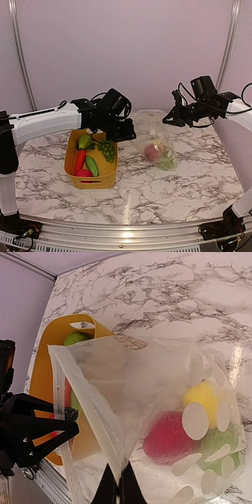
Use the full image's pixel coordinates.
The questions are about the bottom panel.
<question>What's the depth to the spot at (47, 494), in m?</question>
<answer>About 0.510 metres.</answer>
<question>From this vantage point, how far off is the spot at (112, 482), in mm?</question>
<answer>71 millimetres or so.</answer>
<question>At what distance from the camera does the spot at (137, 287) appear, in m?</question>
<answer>I'd say 0.414 metres.</answer>
